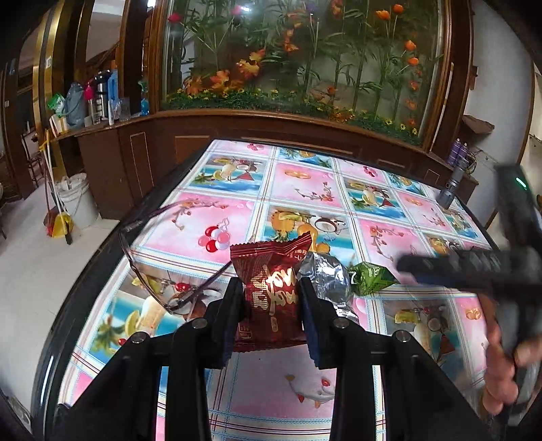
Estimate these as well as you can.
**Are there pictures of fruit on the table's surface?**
Yes, there are.

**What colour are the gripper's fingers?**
The gripper's fingers are black.

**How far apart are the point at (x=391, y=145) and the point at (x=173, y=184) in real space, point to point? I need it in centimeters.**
approx. 129.3 cm

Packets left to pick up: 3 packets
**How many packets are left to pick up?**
3 packets

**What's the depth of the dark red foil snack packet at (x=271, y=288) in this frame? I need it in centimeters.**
approx. 10.0 cm

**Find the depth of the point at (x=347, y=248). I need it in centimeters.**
approx. 26.7 cm

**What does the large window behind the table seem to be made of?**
Glass with a wooden frame

